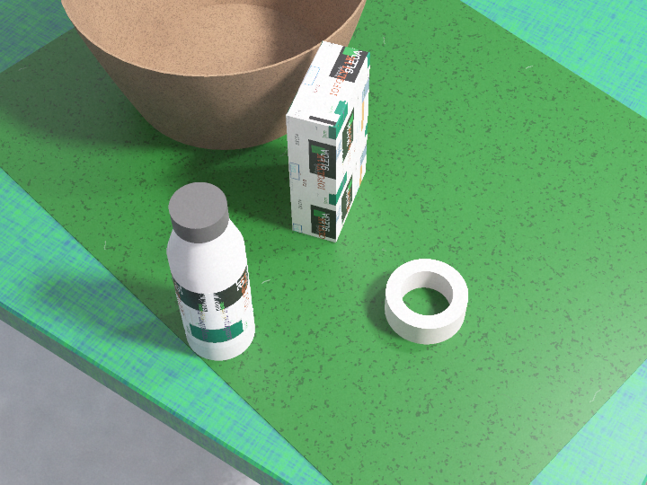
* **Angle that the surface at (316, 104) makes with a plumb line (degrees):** 90
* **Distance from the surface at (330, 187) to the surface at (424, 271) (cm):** 7.9
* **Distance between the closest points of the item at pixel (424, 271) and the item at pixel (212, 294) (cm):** 8.1
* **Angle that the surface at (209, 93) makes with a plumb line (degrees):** 14
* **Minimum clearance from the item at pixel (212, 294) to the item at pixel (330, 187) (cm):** 6.5
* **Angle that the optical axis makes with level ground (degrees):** 55
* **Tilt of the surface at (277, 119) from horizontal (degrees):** 72
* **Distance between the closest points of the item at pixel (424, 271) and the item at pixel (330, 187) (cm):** 5.0
